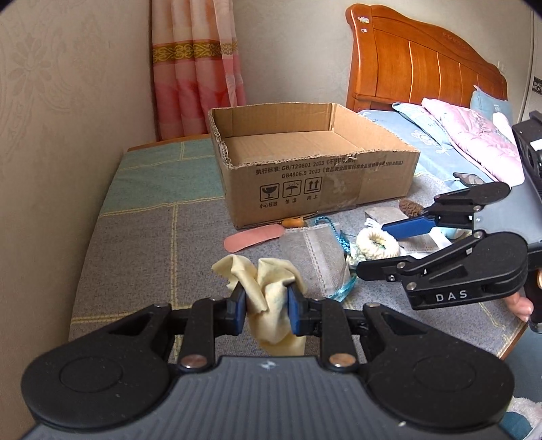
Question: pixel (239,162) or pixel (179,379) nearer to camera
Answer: pixel (179,379)

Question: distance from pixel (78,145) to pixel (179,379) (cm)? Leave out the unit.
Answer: 34.5

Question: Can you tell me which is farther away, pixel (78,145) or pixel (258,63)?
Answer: pixel (258,63)

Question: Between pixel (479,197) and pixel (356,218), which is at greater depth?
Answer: pixel (356,218)

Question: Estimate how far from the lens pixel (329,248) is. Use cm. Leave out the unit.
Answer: 23.0

